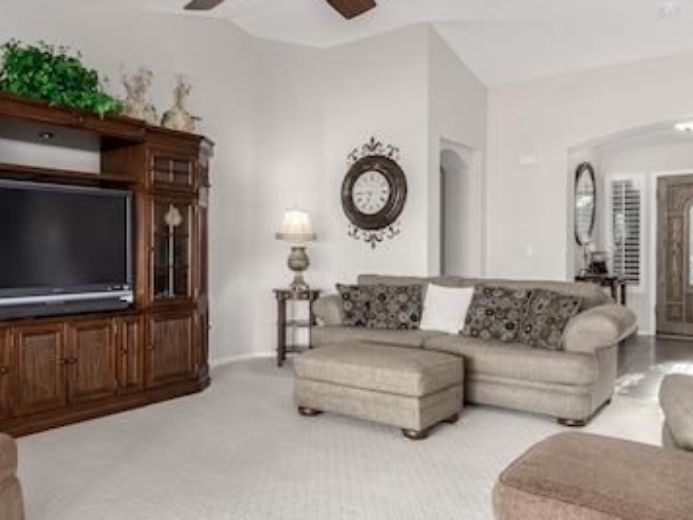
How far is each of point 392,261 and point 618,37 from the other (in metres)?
2.79

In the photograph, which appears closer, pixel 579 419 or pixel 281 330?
pixel 579 419

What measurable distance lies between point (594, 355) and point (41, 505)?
3.33 meters

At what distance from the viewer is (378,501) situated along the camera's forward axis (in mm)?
2864

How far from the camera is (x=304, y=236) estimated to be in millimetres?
5750

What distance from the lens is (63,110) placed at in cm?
367

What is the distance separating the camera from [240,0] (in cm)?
520

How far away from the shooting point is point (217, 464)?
3.21m

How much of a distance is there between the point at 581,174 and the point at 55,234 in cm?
621

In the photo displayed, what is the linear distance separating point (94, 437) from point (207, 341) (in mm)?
1493

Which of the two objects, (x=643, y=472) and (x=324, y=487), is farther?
(x=324, y=487)

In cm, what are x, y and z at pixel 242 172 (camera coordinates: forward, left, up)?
(592, 100, 83)

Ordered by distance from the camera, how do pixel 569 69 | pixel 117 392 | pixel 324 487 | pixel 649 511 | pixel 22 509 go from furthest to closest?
1. pixel 569 69
2. pixel 117 392
3. pixel 324 487
4. pixel 22 509
5. pixel 649 511

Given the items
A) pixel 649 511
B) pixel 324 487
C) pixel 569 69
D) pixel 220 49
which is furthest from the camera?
pixel 569 69

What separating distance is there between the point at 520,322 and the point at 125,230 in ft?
9.22

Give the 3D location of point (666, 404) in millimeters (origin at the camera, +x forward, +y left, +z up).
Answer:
(3054, -1379, -631)

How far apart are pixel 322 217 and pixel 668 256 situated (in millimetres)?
4942

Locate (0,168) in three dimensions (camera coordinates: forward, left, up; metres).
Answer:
(3.45, 2.01, 0.53)

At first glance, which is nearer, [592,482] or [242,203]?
[592,482]

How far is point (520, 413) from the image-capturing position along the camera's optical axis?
4.49 m

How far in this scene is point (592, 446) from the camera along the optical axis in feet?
7.42

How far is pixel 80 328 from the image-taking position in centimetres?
384

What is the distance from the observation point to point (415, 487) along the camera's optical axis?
10.0 feet
